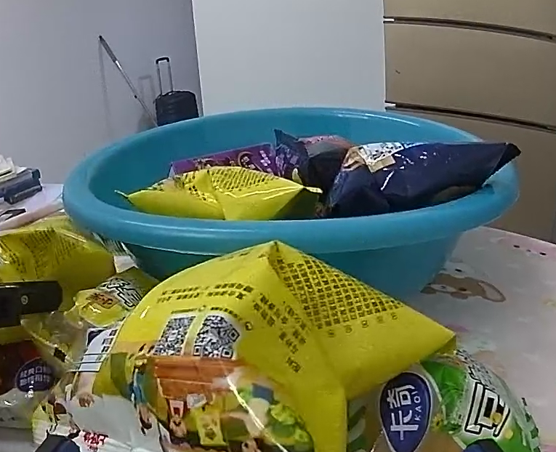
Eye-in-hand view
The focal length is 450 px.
> Tell me how much more distant the point at x=132, y=22 is than the point at x=18, y=264.
2.88 meters
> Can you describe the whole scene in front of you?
A blue plastic basin holding several snack packages sits on a light table with a cartoon pattern. More shiny packages, mostly yellow with some green, are piled in front of it and to its left. Behind the table are a pale wall, a dark suitcase with its handle raised, and brown panels on the right.
> Need to know the nearer one: the point at x=179, y=49 or the point at x=209, y=346.
the point at x=209, y=346
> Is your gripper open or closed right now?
I can't tell, because the gripper's jaws aren't clearly visible in this view.
> From the camera's point of view, is the point at x=66, y=162 or the point at pixel x=480, y=415 farther away?
the point at x=66, y=162
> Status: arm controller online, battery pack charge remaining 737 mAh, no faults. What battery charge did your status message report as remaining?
737 mAh
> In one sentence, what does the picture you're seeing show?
It shows colourful snack packages in and around a blue plastic basin on a table in a room.
> For this image, determine the depth of the point at x=30, y=80.
2.45 meters
